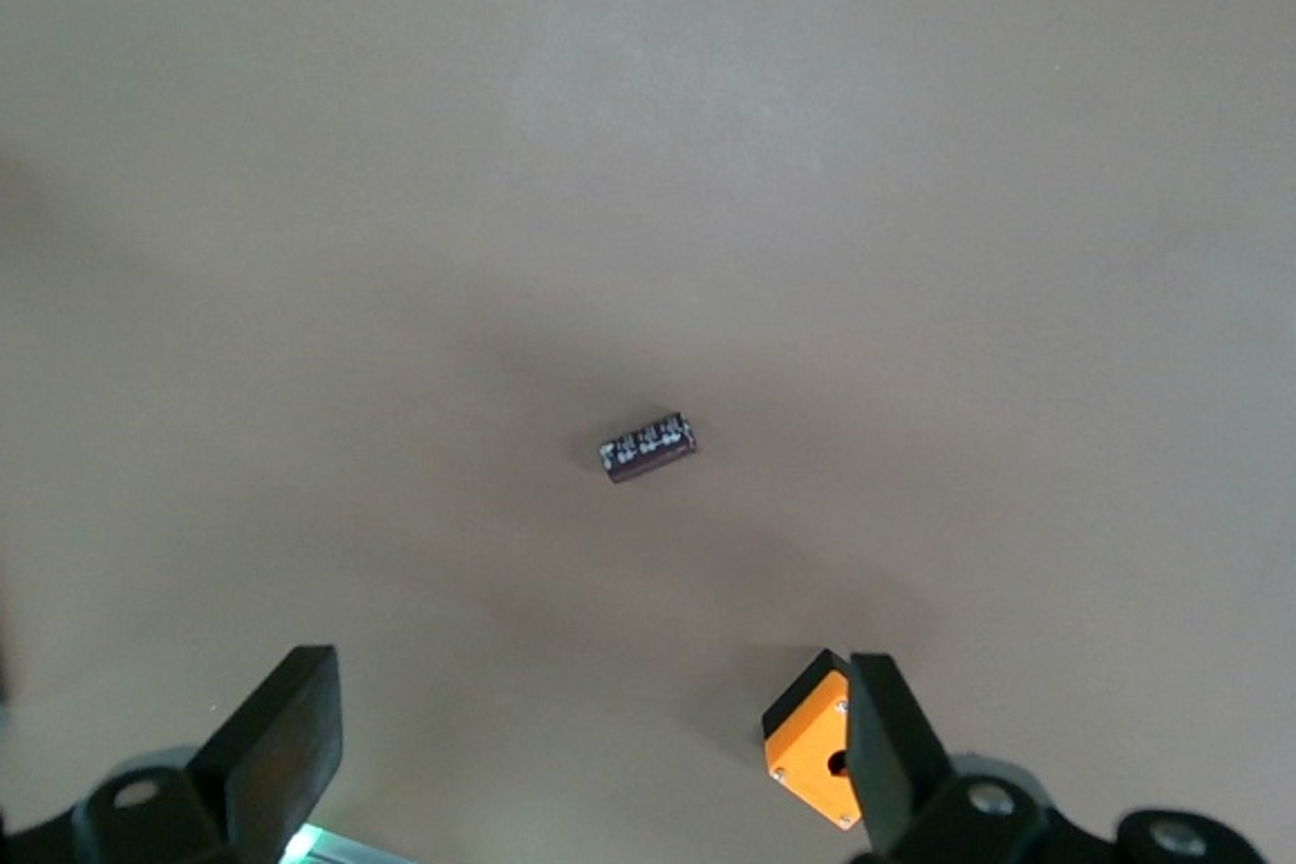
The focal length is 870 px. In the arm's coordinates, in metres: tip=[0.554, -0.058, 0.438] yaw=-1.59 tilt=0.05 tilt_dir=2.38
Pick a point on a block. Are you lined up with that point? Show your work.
Block: at (650, 446)
Where the gripper would land: (660, 346)
Error right in the image ≈ -0.008 m
Error up in the image ≈ -0.064 m
Image right, in the arm's axes = (cos(yaw), sin(yaw)) = (cos(-1.59), sin(-1.59)) = (-0.019, -1.000)
Image up, in the arm's axes = (-sin(yaw), cos(yaw)) = (1.000, -0.019)
Move = error right × image right + error up × image up = -0.008 × (-0.019, -1.000) + (-0.064) × (1.000, -0.019) = (-0.064, 0.009) m
New position = tip + move = (0.554, -0.058) + (-0.064, 0.009) = (0.490, -0.049) m
Distance to move = √((-0.064)² + 0.009²) = 0.065 m
Lined up (within 0.02 m)? 0.065 ≥ 0.02, so no
